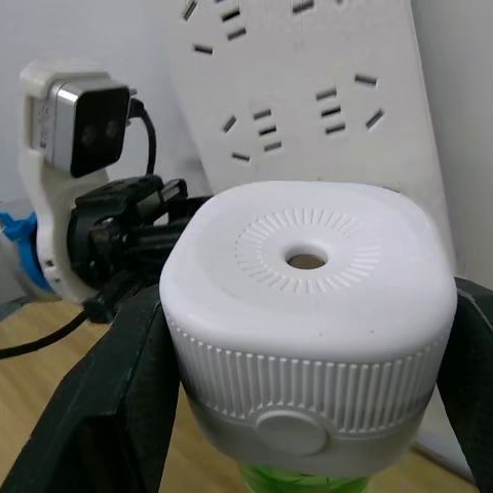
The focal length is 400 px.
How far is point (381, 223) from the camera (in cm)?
9.1
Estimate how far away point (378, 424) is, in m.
0.071
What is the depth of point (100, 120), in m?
0.174
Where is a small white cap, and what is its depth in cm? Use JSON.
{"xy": [310, 367], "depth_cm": 6.4}
